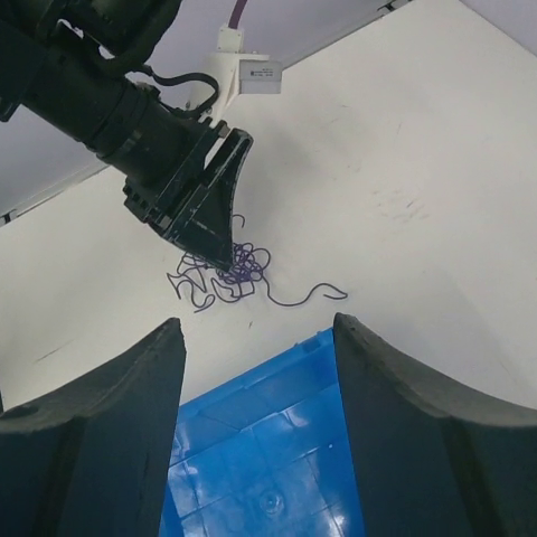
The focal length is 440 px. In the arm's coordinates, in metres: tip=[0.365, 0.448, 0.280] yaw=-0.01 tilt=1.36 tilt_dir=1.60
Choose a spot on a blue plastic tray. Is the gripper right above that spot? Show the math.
Blue plastic tray: pixel (260, 464)
Where the gripper would land: (324, 429)
Error right in the picture ≈ -0.057 m
Error up in the picture ≈ -0.027 m
Picture right, in the arm's axes = (cos(yaw), sin(yaw)) = (cos(-0.01), sin(-0.01)) = (1.000, -0.010)
Picture up, in the arm's axes = (-sin(yaw), cos(yaw)) = (0.010, 1.000)
Move = error right · picture right + error up · picture up = -0.057 · (1.000, -0.010) + (-0.027) · (0.010, 1.000) = (-0.057, -0.026) m
Goal = tip + move = (0.365, 0.448) + (-0.057, -0.026) = (0.308, 0.422) m
Length of the move = √((-0.057)² + (-0.026)²) = 0.063 m
Lined up (within 0.02 m)? 0.063 ≥ 0.02, so no
